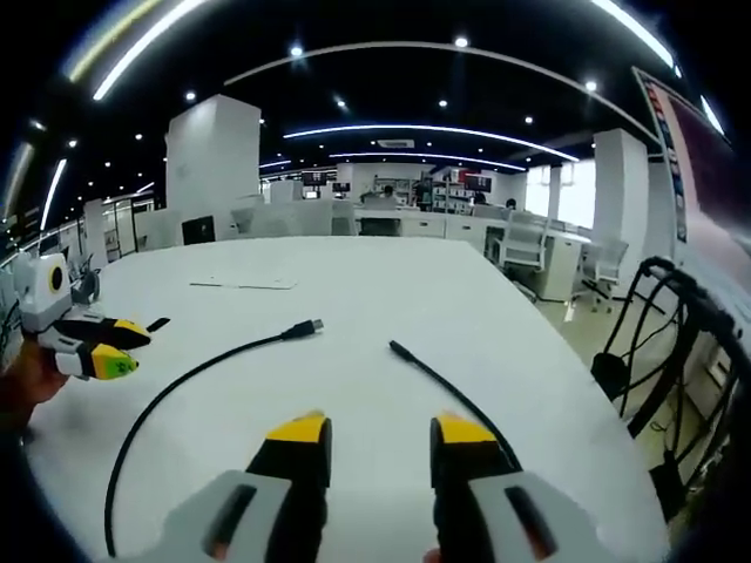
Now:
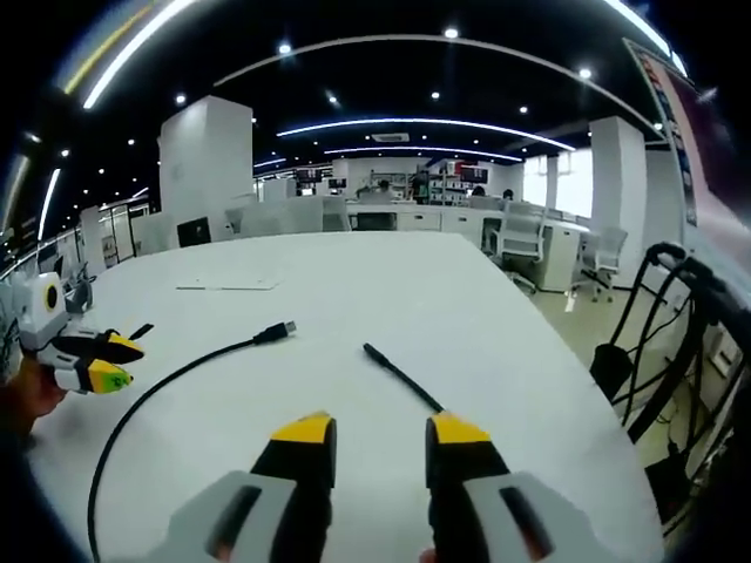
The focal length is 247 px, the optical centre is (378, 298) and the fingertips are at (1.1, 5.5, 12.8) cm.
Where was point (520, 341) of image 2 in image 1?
[527, 343]
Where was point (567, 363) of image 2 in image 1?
[571, 366]
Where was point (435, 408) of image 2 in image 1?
[460, 402]
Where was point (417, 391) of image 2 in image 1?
[447, 387]
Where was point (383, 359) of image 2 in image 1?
[409, 355]
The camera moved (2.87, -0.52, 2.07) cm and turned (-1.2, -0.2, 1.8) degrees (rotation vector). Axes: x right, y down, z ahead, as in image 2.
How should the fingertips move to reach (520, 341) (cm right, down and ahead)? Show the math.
Same point in image 1: (527, 343)
Lens distortion: too large to triangulate
Depth by eye ~ 25.0 cm
Right of the camera ~ 16.5 cm
Down from the camera ~ 5.1 cm
Offset = (right, down, depth) - fingertips = (16.5, 5.1, 25.0) - (1.1, 5.5, 12.8) = (15.4, -0.4, 12.2) cm
Is that point where the fingertips would close? no
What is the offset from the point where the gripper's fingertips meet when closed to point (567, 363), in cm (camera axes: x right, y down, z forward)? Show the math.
Same point in image 1: (571, 366)
Lens distortion: too large to triangulate
Depth by eye ~ 20.4 cm
Right of the camera ~ 20.6 cm
Down from the camera ~ 7.0 cm
Offset = (right, down, depth) - fingertips = (20.6, 7.0, 20.4) - (1.1, 5.5, 12.8) = (19.5, 1.5, 7.6) cm
Is that point where the fingertips would close? no
